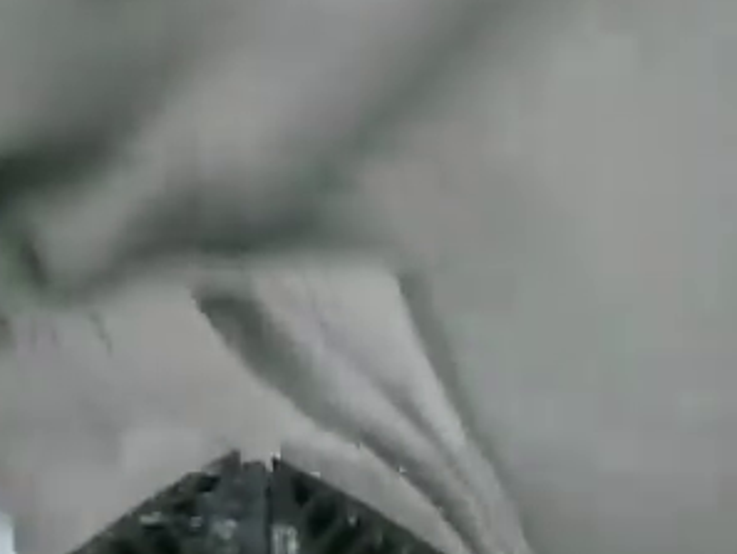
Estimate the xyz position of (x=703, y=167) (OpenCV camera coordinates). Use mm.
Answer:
(41, -13, 139)

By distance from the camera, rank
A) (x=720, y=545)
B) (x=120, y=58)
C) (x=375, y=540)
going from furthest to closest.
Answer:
(x=720, y=545)
(x=120, y=58)
(x=375, y=540)

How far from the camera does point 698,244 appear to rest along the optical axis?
0.142 meters

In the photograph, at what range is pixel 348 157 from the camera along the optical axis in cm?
13.9

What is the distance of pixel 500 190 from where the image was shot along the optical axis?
14.0 centimetres

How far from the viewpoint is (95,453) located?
15.0 cm

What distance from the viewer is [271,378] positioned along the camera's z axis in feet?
0.479

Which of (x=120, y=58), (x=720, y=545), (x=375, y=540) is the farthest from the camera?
(x=720, y=545)

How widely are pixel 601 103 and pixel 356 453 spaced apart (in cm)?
5.4

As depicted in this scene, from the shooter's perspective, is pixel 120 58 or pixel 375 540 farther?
pixel 120 58

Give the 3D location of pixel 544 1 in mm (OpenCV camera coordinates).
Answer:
(20, -32, 132)

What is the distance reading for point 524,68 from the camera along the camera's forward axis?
0.135 metres

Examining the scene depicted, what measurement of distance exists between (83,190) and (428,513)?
6.2 cm

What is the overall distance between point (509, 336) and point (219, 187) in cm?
4.2

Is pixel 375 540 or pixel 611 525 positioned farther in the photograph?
pixel 611 525

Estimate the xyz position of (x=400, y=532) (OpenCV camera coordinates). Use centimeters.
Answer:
(0.3, 2.6, 11.4)

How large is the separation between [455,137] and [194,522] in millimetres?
56

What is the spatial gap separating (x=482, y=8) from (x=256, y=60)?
2.7cm

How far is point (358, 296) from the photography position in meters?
0.144

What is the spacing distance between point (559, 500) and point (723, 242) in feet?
0.133

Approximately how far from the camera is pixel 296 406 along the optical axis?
0.147 metres

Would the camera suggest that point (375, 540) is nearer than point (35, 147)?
Yes

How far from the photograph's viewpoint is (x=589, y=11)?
0.133 meters
